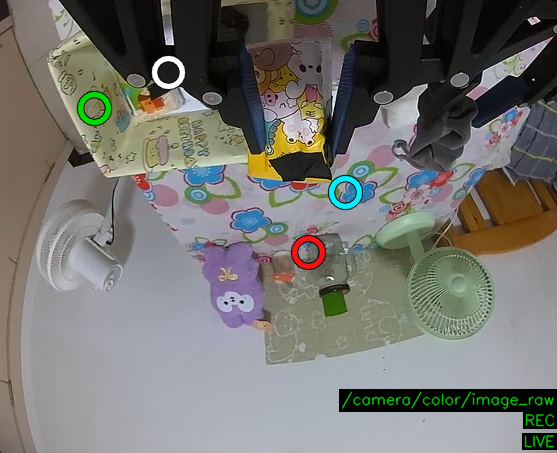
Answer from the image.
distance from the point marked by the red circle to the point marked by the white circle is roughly 63.7cm
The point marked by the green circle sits 17.9cm from the camera.
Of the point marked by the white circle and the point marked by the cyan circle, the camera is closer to the point marked by the white circle.
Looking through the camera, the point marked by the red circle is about 68.1cm away.
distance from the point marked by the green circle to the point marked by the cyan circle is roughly 41.6cm
